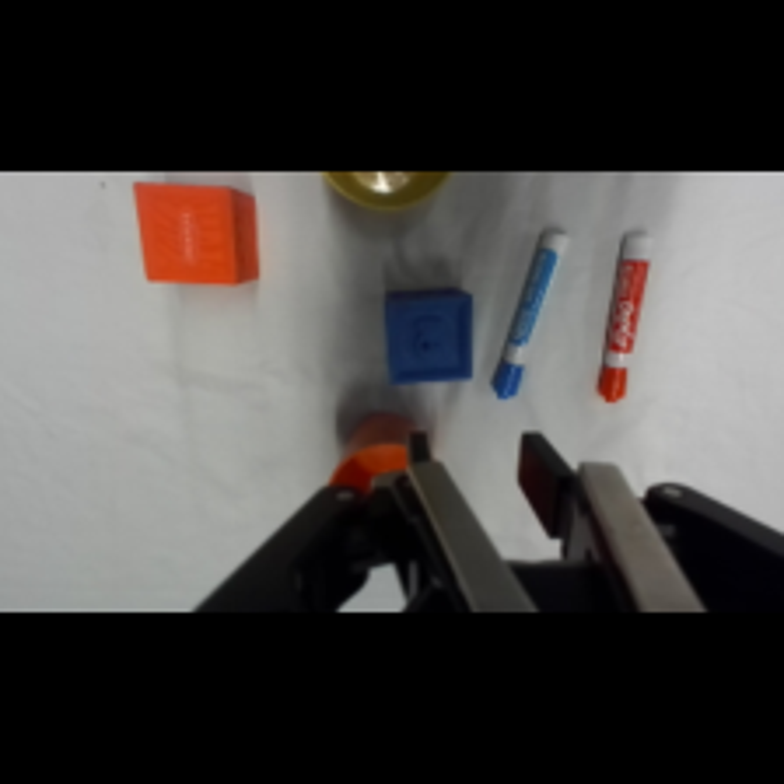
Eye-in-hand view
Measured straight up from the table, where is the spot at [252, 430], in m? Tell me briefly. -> It's 0.000m up.
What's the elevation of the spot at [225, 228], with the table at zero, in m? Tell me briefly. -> It's 0.049m up.
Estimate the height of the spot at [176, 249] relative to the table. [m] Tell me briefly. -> Its height is 0.051m.
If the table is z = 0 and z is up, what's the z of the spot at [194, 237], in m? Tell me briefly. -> It's 0.050m up.
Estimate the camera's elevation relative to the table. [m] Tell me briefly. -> The camera is at 0.330m.
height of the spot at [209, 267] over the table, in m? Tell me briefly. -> Its height is 0.051m.
